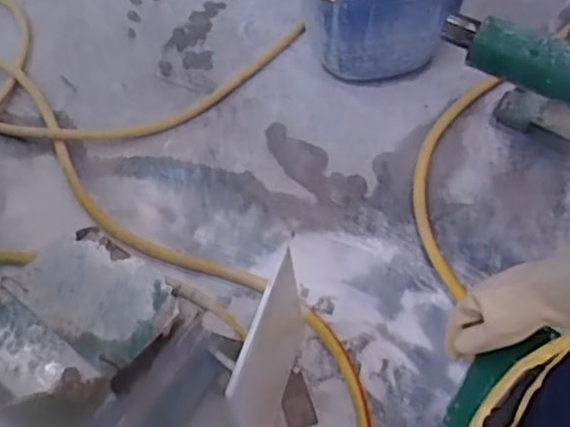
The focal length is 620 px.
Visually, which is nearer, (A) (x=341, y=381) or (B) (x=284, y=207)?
(A) (x=341, y=381)

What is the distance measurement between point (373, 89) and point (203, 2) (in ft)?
2.018

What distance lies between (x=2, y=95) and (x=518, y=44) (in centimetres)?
136.4

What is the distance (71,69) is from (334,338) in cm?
108.5

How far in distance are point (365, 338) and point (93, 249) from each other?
0.619 m

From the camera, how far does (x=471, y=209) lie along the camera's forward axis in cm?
155.8

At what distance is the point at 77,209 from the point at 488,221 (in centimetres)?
99.1

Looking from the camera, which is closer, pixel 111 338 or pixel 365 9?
pixel 111 338

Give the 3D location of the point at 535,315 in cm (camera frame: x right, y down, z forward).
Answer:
(23.6, 9.5, 62.2)

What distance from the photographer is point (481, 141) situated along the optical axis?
5.486 ft

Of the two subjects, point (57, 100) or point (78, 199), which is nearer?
point (78, 199)

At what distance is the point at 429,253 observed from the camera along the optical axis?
1.501m

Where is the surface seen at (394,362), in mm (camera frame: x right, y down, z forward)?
(223, 305, 1342)

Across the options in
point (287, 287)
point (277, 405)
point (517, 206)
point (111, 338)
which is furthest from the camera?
point (517, 206)

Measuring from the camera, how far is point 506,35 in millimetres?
947

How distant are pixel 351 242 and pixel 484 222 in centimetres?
32.8

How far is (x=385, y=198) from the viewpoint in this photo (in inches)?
62.64

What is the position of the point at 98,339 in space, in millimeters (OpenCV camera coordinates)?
(-287, 191, 956)

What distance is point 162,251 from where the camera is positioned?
1.457 m

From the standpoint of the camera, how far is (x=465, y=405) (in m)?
0.670

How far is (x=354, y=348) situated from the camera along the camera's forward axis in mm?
1358

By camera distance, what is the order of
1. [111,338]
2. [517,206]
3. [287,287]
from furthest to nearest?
1. [517,206]
2. [287,287]
3. [111,338]

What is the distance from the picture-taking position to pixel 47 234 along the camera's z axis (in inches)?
57.41
